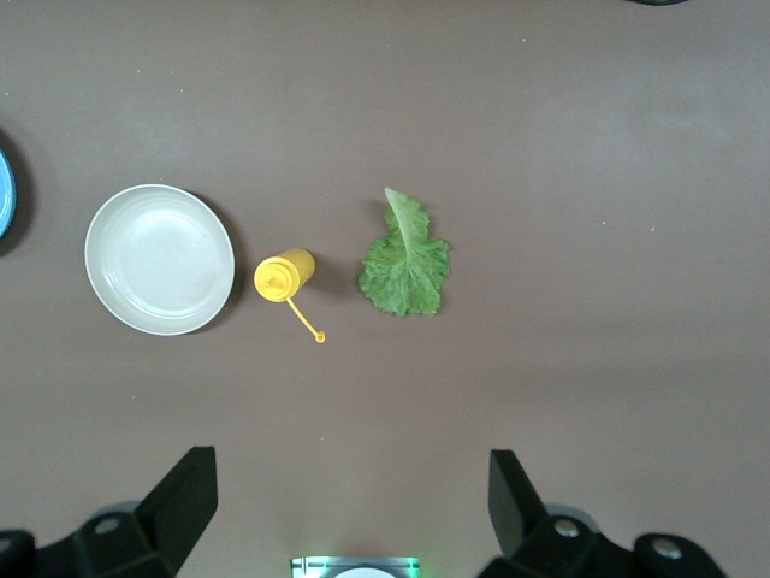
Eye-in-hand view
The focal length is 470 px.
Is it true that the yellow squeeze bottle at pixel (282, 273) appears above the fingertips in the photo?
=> yes
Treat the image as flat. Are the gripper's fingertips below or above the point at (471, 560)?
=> above
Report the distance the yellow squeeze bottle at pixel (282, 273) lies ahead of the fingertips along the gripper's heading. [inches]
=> 12.7
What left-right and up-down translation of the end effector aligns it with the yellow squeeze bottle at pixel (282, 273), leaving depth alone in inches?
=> 3.7 to the left, 1.6 up
